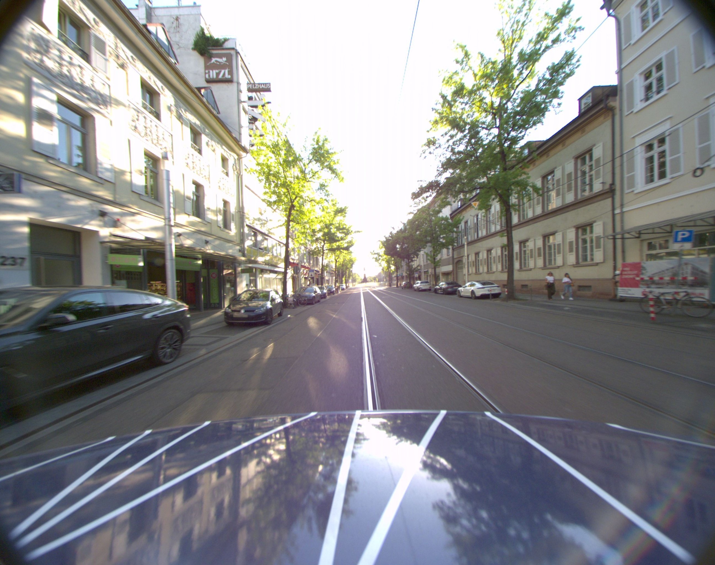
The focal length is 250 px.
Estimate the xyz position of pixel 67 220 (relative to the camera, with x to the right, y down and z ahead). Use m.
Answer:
(-8.87, -1.97, 7.64)

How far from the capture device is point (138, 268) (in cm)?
873

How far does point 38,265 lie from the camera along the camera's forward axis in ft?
23.8

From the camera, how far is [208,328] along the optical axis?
10.2 m

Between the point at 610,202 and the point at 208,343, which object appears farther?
the point at 610,202

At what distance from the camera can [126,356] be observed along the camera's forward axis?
4.48 metres

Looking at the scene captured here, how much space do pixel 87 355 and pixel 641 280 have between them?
64.3 feet

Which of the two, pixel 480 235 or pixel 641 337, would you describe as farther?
pixel 480 235

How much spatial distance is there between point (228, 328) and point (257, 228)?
1408 cm

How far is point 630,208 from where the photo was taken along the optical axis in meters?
13.0

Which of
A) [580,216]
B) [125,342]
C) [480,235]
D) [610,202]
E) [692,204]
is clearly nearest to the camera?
[125,342]

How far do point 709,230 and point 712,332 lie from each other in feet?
20.3

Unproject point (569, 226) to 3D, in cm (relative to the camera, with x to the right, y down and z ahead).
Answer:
(1410, -392, 1679)

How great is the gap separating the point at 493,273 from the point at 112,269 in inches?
1142

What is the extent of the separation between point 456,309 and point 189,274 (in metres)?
15.8

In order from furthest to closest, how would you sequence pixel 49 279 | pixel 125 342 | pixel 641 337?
pixel 49 279 > pixel 641 337 > pixel 125 342

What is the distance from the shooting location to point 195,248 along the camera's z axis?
13.6 m

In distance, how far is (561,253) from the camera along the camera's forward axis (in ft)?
57.3

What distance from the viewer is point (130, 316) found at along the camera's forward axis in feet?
16.2

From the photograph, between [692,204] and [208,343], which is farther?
[692,204]

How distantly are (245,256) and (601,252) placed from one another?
23.2 meters

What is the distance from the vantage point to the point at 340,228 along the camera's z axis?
32869 mm

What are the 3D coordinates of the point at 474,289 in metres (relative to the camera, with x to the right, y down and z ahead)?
(8.95, 0.35, 19.41)
